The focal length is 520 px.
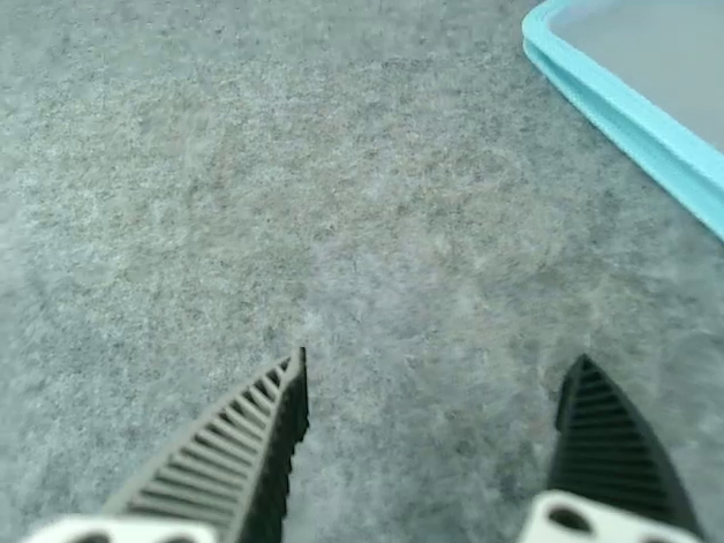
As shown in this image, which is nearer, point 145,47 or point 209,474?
point 209,474

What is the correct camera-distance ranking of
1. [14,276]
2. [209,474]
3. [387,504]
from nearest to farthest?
[209,474] → [387,504] → [14,276]

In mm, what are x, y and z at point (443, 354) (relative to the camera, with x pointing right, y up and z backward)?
(27, -27, -171)

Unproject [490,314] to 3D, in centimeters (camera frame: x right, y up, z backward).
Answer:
(4.3, -1.4, -17.4)

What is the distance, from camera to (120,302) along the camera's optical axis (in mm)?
200

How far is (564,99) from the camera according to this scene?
210mm

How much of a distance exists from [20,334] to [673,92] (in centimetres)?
26.8

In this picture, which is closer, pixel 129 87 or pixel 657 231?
pixel 657 231

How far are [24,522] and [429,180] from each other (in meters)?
0.18

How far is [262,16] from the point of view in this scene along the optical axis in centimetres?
26.4

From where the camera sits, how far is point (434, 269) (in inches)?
7.30

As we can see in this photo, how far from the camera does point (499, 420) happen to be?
15.8cm

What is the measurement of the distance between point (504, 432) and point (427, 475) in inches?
1.04

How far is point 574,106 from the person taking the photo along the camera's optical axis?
20.8cm

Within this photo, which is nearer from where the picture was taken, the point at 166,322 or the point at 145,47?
the point at 166,322

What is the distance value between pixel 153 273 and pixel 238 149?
65 mm

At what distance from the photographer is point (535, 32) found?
0.21 m

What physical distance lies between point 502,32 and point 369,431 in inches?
7.16

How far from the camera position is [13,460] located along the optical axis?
6.99 inches

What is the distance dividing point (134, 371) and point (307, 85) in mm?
142

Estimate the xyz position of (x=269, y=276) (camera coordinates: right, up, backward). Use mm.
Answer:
(-35, -2, -195)

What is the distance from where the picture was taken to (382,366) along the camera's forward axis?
0.17m

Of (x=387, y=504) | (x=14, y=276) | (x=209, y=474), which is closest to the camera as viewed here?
(x=209, y=474)
